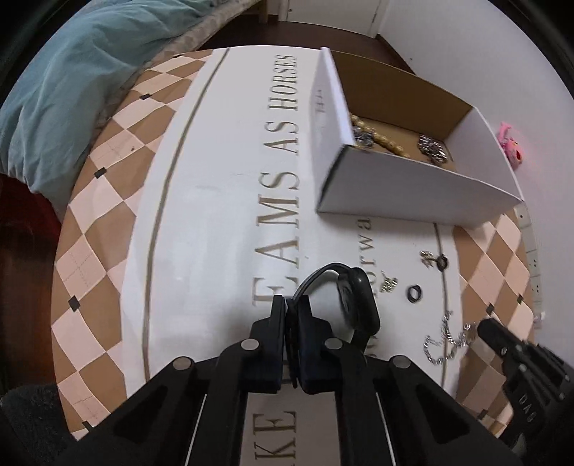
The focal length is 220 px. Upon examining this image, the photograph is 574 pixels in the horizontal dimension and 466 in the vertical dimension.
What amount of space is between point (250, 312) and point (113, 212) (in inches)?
5.45

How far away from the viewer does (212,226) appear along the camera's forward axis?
0.143m

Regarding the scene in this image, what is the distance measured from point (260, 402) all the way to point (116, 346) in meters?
0.108

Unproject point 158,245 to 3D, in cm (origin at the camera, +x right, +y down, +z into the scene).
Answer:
(-9.1, 0.2, 13.4)

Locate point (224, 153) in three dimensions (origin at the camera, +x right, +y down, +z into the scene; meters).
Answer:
(-0.052, -0.073, 0.162)

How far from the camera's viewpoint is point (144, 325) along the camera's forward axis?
11.7cm

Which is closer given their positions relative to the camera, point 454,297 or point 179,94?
point 454,297

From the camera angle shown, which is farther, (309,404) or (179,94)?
(179,94)

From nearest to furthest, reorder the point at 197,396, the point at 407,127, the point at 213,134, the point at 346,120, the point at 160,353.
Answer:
1. the point at 197,396
2. the point at 346,120
3. the point at 160,353
4. the point at 213,134
5. the point at 407,127

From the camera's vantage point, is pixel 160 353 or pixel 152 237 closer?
pixel 160 353

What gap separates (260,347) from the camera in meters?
0.077

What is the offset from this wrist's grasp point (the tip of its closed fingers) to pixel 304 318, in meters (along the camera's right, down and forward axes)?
(0.007, 0.000, -0.033)

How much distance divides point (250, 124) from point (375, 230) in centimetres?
13.9

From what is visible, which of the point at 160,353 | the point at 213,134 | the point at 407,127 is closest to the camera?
the point at 160,353

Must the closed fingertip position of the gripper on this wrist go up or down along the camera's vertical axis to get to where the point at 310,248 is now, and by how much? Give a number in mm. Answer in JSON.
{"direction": "up", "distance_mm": 32}

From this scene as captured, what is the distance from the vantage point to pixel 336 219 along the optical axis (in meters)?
0.154

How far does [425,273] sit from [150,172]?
239 mm

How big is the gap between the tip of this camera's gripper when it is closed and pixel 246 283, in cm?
2.8

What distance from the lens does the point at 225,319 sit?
126 mm

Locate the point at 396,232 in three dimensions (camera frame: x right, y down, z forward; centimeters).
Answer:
(8.3, -0.8, 15.7)

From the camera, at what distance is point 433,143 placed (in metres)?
0.187

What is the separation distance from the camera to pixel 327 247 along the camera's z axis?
14.7 centimetres

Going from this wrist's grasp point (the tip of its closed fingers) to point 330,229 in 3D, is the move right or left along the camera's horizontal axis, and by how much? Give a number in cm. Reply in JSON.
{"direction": "right", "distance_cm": 2.9}

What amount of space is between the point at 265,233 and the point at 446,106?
0.227 meters

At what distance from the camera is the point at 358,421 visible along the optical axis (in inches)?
1.69

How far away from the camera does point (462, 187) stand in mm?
103

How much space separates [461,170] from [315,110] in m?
0.177
